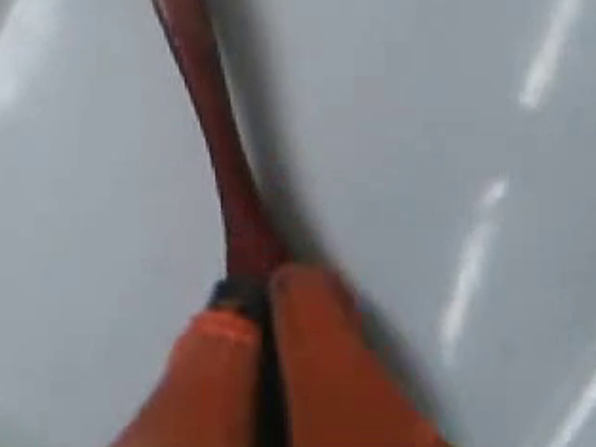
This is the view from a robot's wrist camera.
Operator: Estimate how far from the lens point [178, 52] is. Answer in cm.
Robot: 19.7
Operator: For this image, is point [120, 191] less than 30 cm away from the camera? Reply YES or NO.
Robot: YES
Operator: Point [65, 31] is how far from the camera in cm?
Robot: 21.3
